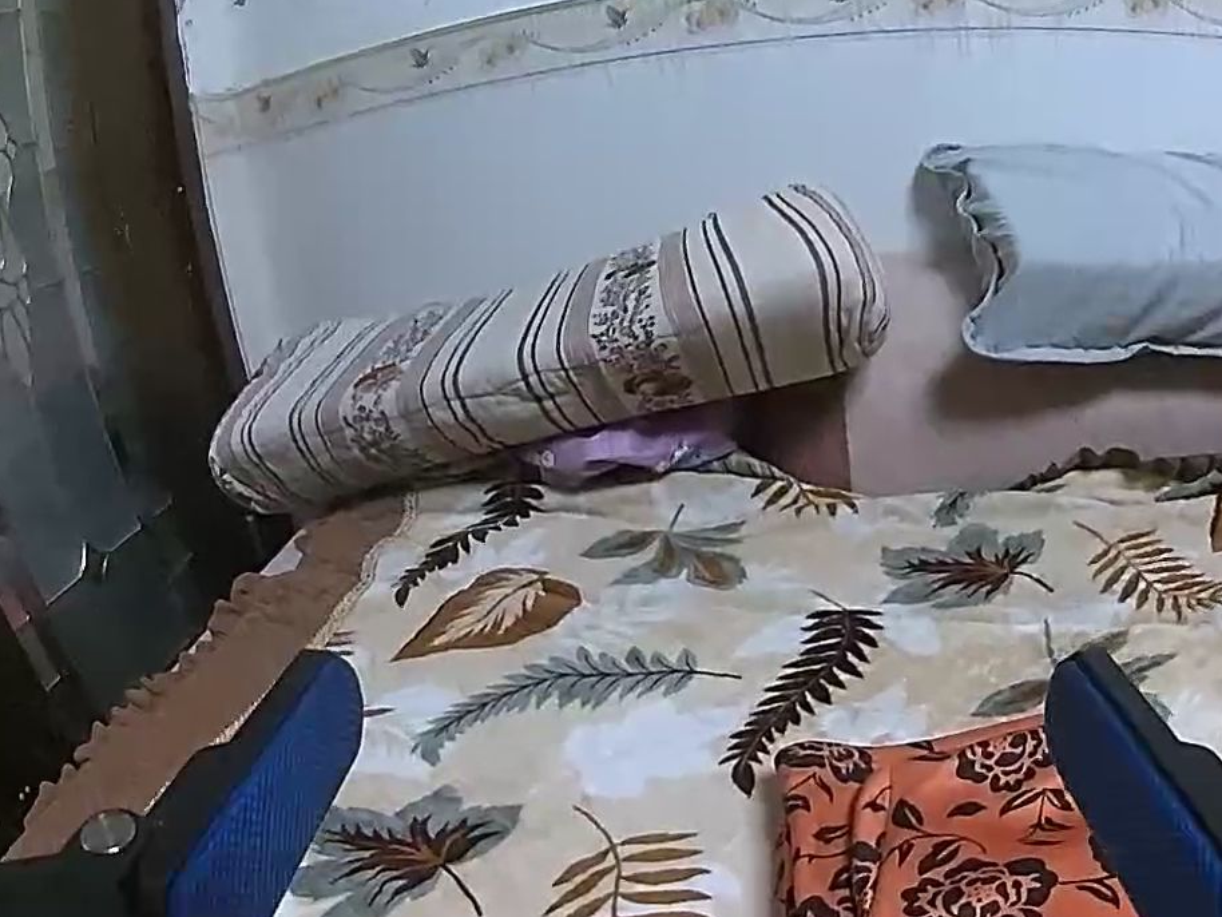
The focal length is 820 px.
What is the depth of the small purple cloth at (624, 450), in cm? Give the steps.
Physical span ≈ 20.7 cm
Edge pixels: (537, 468), (727, 430)
Span in pixels = √((727 - 537)² + (468 - 430)²) = 194 px
Distance from the camera = focal length · physical span / span in pixels = 820 · 20.7 / 194 = 87.5 cm
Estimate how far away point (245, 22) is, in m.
1.085
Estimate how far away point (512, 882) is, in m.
0.436
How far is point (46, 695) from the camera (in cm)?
76.9
